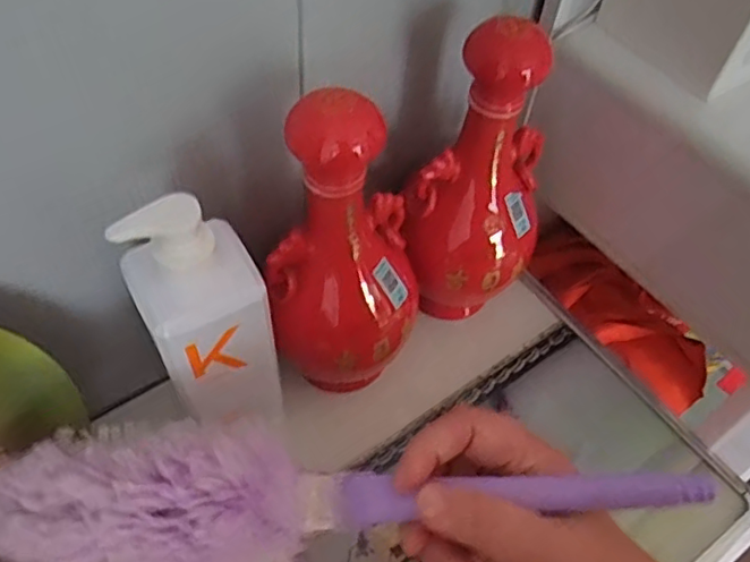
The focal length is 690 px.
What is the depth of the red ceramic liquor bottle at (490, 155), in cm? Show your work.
Endpoints: (490, 17), (463, 318)
Real span ≈ 19.4 cm
Span in the image = √((490 - 463)² + (318 - 17)²) = 302 px
Distance from the camera = focal length × real span / span in the image = 690 × 19.4 / 302 = 44.3 cm
